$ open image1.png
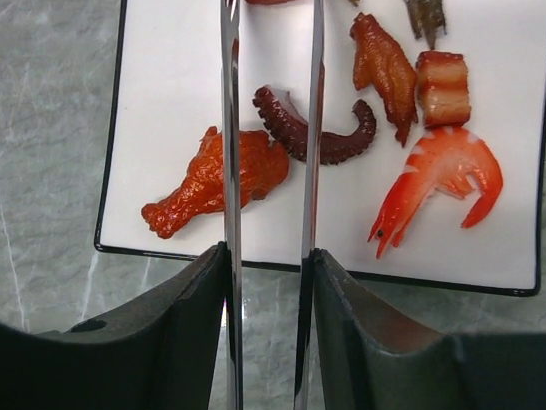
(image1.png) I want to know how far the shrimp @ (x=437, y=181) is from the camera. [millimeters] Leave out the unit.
183
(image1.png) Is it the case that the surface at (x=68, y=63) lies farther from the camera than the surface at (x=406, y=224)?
Yes.
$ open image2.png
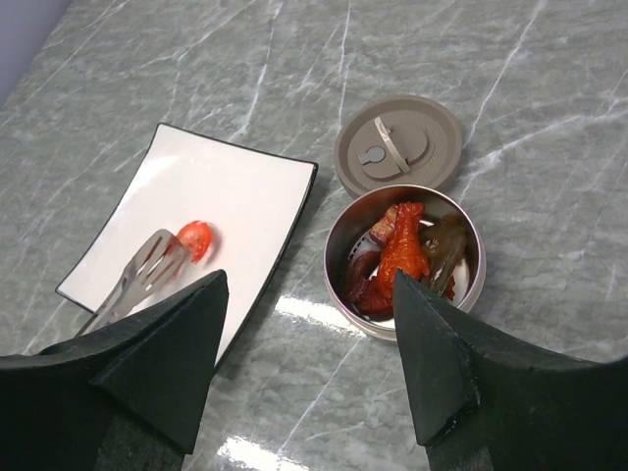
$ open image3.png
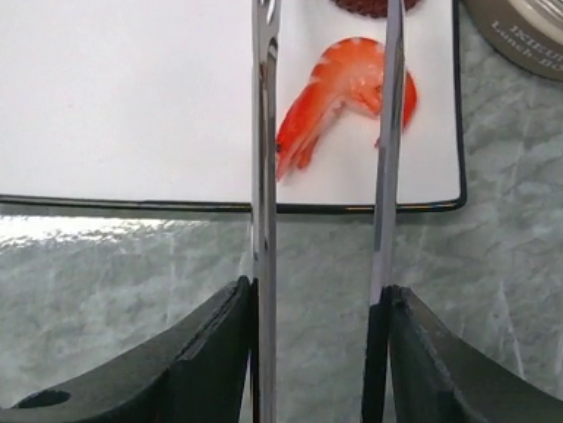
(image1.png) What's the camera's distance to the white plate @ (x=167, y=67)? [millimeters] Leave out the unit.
201
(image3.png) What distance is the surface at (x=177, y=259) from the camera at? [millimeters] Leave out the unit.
250
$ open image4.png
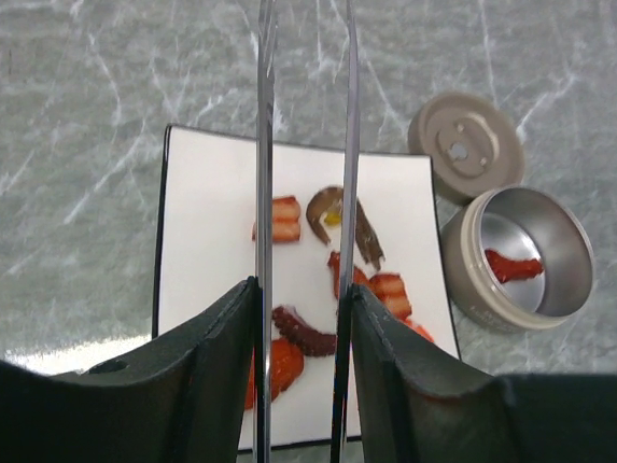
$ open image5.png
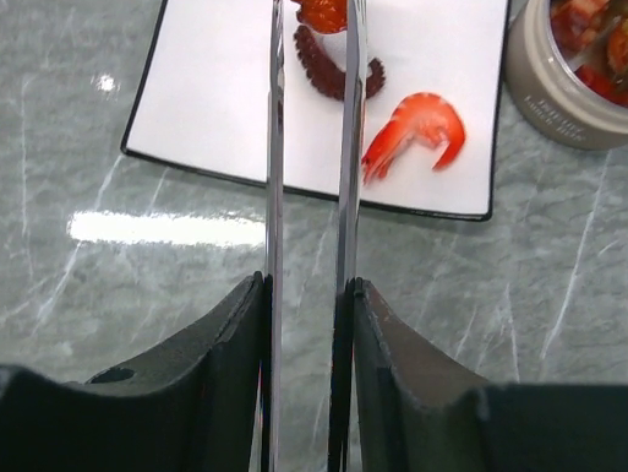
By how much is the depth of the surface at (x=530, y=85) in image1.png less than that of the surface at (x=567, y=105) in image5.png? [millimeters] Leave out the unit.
82
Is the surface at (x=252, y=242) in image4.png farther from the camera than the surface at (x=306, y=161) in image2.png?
No.
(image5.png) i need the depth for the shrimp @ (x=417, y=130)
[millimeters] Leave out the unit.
282
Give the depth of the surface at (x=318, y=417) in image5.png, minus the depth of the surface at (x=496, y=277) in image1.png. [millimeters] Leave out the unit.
95
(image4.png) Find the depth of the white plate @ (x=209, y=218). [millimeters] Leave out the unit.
293
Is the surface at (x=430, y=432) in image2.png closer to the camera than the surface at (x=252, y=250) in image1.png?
Yes.
